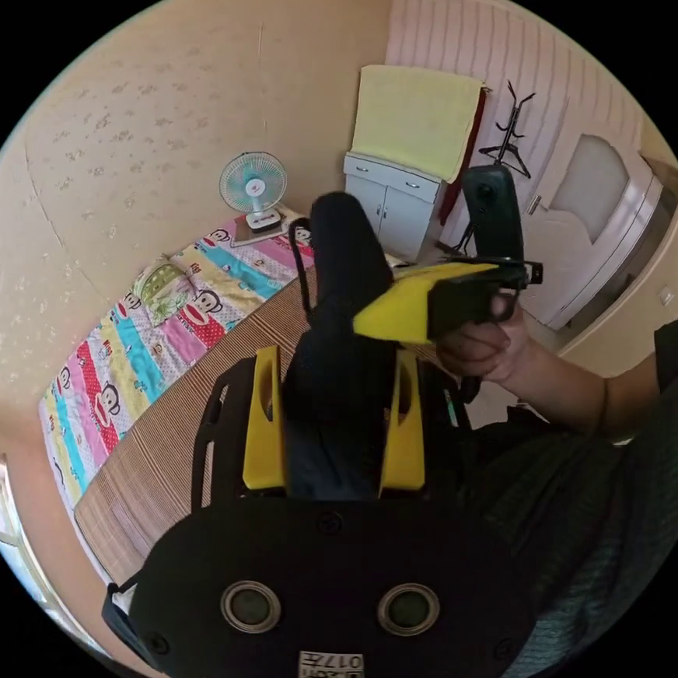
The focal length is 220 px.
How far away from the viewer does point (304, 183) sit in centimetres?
184.0

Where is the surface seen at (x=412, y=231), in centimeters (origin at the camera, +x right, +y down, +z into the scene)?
(78.0, -115.5, 211.7)

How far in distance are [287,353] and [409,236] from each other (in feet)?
6.568

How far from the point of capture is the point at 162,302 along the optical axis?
3.362 feet

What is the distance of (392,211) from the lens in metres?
2.104

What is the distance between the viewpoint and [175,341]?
938mm

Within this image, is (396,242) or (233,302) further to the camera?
(396,242)

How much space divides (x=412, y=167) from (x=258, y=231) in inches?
62.14

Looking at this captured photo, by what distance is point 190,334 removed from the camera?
96.4 centimetres

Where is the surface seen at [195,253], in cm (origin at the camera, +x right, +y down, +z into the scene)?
(-101.5, -61.7, 130.2)

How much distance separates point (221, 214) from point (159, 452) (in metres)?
1.636

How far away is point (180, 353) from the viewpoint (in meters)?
0.908

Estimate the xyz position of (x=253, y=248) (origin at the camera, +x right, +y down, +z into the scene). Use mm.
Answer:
(-563, -606, 1330)

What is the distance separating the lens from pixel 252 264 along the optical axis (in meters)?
1.239

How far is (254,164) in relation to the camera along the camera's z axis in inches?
40.92

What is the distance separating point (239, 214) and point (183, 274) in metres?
0.742

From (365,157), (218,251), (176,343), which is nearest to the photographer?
(176,343)

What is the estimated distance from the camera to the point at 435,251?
2536mm

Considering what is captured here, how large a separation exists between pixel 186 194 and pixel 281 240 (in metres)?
0.783

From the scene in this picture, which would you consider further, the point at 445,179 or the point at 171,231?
the point at 445,179

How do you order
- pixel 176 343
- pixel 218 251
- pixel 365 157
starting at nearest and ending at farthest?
pixel 176 343, pixel 218 251, pixel 365 157

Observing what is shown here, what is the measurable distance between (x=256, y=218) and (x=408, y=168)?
1.501 metres
